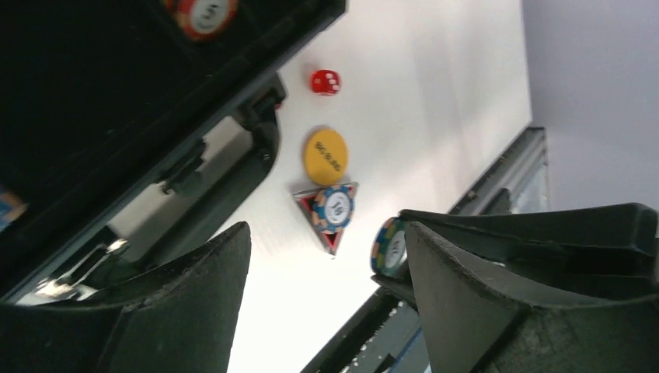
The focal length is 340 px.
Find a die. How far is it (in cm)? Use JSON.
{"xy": [325, 81], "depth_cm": 26.4}
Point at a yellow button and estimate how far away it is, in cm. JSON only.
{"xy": [325, 155], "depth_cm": 28.6}
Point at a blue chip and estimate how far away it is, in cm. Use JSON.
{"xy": [335, 207], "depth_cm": 28.1}
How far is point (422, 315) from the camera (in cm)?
12.3
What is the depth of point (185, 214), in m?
0.201
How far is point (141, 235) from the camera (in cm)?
19.8
